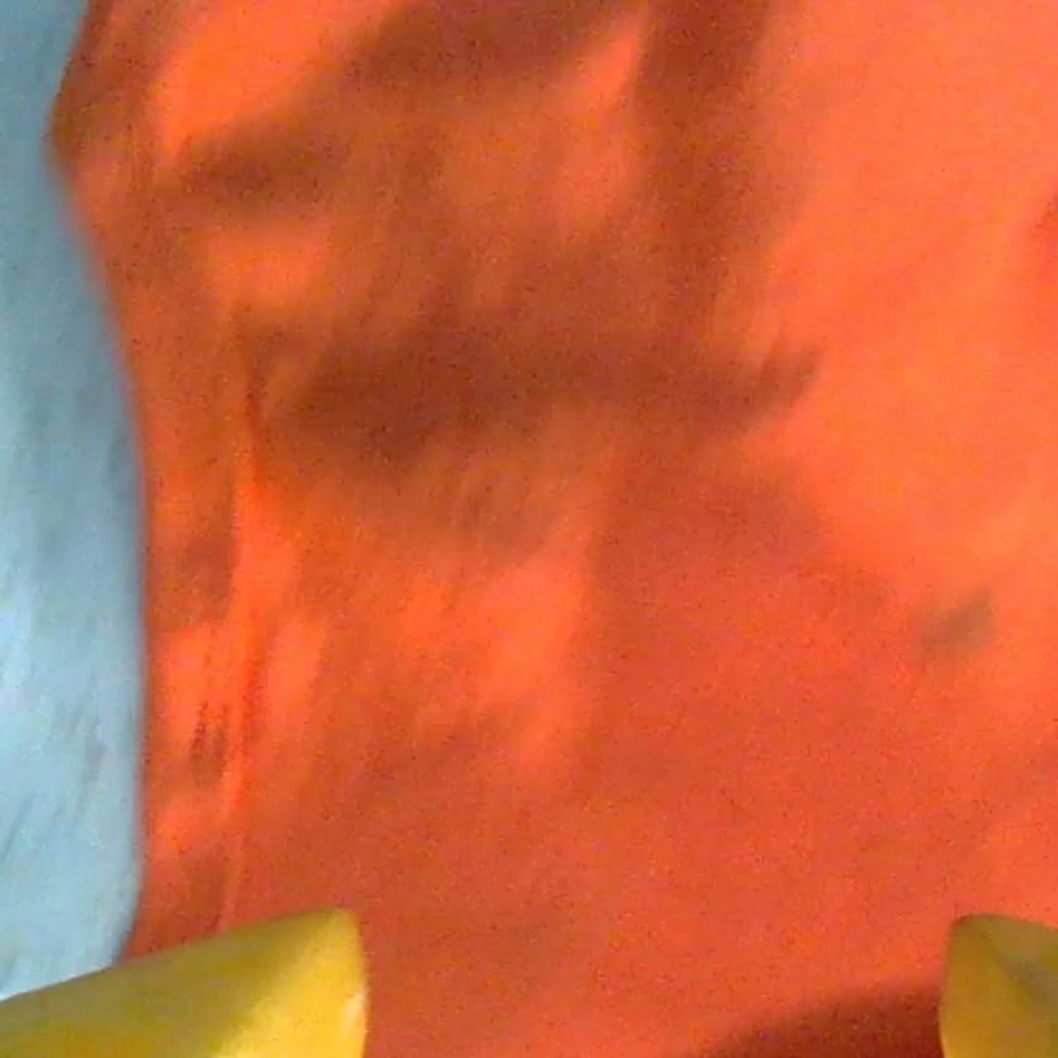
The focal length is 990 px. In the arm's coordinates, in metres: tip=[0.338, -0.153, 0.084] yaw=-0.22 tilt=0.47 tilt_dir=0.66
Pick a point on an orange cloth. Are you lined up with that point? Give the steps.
Orange cloth: at (793, 482)
Going straight down, the gripper lands at: (515, 764)
Gap right in the picture ≈ 0.049 m
Gap up in the picture ≈ 0.047 m
Picture right, in the arm's axes = (cos(yaw), sin(yaw)) = (cos(-0.22), sin(-0.22)) = (0.976, -0.218)
Picture up, in the arm's axes = (-sin(yaw), cos(yaw)) = (0.218, 0.976)
Move = gap right × picture right + gap up × picture up = 0.049 × (0.976, -0.218) + 0.047 × (0.218, 0.976) = (0.058, 0.035) m
Goal = tip + move = (0.338, -0.153) + (0.058, 0.035) = (0.396, -0.118) m
Length of the move = √(0.058² + 0.035²) = 0.068 m
Lined up (within 0.02 m)? 0.068 ≥ 0.02, so no
